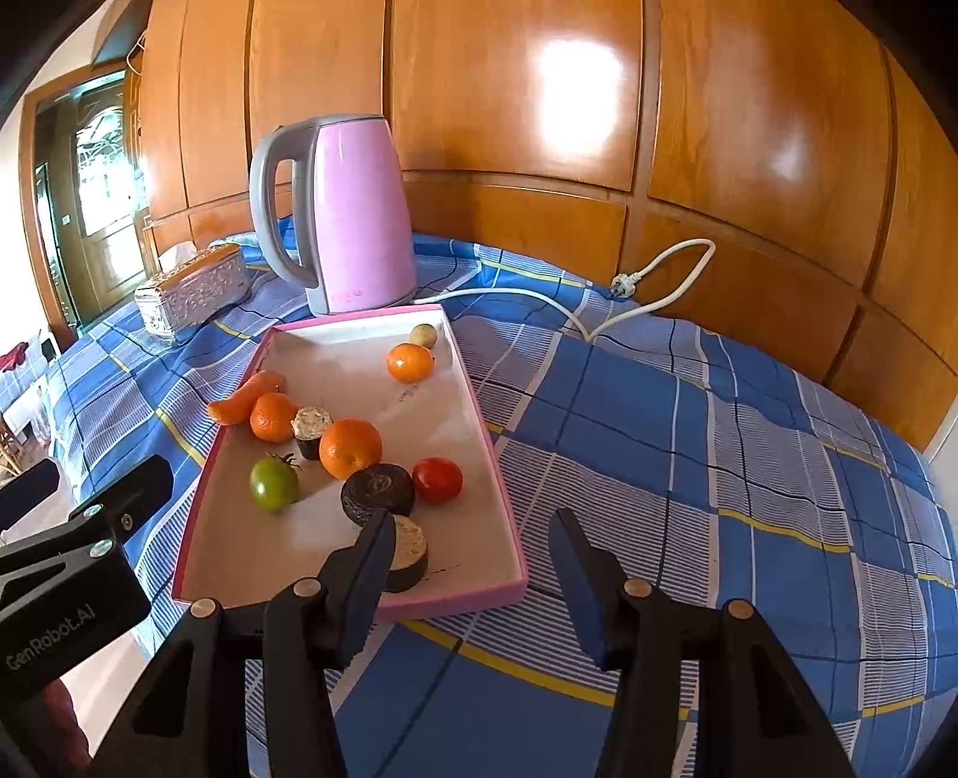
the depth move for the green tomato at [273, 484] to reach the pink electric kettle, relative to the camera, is farther
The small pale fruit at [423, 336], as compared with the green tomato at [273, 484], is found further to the right in the image.
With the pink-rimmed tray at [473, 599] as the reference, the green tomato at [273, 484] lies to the left in the picture.
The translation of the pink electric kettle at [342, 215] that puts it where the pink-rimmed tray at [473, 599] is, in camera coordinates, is 13.3 centimeters to the right, 29.0 centimeters down and 16.8 centimeters back.
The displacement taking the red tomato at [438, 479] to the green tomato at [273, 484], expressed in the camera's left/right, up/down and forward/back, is 9.8 centimeters to the left, 0.4 centimeters down and 1.5 centimeters back.
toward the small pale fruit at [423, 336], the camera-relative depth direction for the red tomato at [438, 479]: farther
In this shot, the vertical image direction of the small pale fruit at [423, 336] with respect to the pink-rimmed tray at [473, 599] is up.
